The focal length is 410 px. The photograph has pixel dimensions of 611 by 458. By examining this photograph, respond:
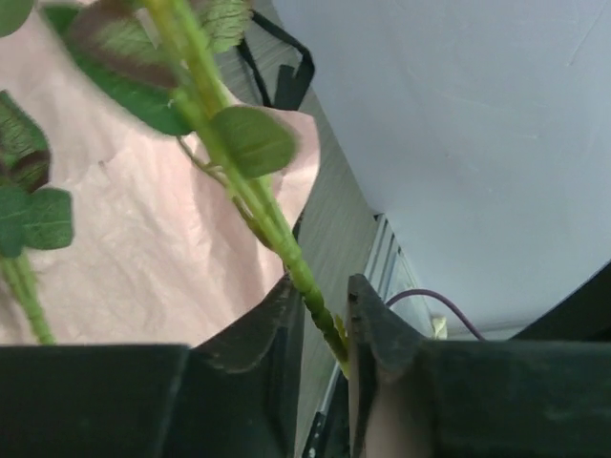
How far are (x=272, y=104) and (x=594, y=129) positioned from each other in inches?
15.98

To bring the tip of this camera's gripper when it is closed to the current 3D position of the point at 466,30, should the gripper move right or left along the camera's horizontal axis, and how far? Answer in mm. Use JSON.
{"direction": "right", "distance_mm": 188}

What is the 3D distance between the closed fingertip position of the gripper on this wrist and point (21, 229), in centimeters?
14.8

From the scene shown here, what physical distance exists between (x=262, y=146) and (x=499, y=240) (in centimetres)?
61.9

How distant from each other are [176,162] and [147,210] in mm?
42

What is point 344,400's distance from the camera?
426 mm

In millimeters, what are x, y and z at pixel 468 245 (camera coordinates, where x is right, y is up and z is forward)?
(265, -27, 656)

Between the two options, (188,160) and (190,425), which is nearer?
(190,425)

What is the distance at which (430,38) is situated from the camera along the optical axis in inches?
19.79

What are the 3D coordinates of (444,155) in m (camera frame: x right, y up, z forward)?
(0.200, 0.106, 0.582)

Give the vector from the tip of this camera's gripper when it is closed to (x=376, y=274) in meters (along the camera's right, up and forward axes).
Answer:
(0.098, -0.047, 0.446)

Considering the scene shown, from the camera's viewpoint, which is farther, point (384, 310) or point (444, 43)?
point (444, 43)

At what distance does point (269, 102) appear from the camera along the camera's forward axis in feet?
1.433

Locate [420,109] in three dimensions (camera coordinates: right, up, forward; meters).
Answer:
(0.157, 0.163, 0.553)

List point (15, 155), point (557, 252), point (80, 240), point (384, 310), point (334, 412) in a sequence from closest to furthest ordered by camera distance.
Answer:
point (384, 310), point (15, 155), point (80, 240), point (334, 412), point (557, 252)

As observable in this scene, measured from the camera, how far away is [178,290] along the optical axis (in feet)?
0.916

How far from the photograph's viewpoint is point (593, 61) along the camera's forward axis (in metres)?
0.463

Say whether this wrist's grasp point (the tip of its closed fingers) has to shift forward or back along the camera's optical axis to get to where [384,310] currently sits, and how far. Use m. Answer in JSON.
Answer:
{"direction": "back", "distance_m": 0.048}

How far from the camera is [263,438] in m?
0.063

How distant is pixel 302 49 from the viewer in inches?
21.51

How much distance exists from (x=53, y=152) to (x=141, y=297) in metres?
0.095

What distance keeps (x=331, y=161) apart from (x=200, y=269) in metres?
0.309

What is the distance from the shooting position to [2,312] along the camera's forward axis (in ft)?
0.646

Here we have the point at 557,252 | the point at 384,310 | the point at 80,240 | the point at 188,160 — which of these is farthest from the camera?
the point at 557,252

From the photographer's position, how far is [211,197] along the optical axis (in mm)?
308

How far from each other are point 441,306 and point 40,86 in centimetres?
69.4

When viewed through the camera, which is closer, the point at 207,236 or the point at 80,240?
the point at 80,240
